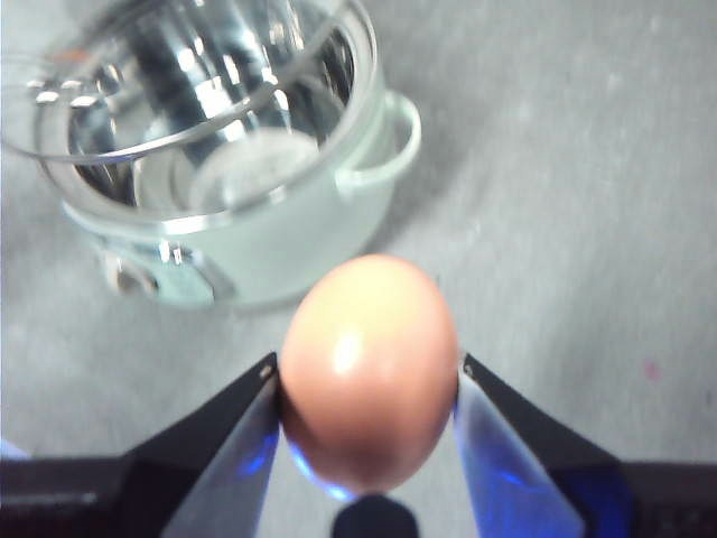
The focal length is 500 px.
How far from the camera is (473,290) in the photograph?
0.40m

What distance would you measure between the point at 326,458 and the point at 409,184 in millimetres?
366

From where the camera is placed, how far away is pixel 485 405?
0.332 ft

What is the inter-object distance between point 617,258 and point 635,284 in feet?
0.08

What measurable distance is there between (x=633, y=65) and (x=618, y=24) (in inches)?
2.30

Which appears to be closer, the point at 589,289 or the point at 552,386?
the point at 552,386

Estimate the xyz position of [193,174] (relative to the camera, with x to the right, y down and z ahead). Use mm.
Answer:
(-155, -83, 451)

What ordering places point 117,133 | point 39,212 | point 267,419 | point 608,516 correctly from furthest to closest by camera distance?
point 39,212, point 117,133, point 267,419, point 608,516

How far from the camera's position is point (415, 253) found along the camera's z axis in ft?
1.37

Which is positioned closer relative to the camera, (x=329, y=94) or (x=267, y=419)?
(x=267, y=419)

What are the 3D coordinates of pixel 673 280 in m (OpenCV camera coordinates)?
(0.229, 0.010, 0.379)

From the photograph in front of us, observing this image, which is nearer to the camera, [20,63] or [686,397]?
[686,397]

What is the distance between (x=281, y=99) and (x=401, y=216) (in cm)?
14.5

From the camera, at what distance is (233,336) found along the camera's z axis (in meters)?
0.40

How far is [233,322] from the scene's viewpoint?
1.344 ft

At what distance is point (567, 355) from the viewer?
1.194ft

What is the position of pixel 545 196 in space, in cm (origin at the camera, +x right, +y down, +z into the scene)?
(15.0, -6.0, 42.7)

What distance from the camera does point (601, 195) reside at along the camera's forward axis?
420 millimetres

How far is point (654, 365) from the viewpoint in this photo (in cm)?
35.3

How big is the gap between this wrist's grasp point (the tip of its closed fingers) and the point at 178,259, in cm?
21.4

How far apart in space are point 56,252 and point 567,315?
444 mm

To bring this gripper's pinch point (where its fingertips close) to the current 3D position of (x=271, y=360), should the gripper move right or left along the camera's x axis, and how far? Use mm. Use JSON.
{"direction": "left", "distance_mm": 23}

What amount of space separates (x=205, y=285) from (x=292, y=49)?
20.5 centimetres

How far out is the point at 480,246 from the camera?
0.41m

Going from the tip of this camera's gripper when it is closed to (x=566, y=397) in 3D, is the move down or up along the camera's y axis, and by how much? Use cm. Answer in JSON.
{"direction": "down", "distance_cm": 6.4}

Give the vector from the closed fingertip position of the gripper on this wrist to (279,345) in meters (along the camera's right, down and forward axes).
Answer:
(-0.069, 0.036, 0.262)

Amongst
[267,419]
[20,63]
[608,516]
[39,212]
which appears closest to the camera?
[608,516]
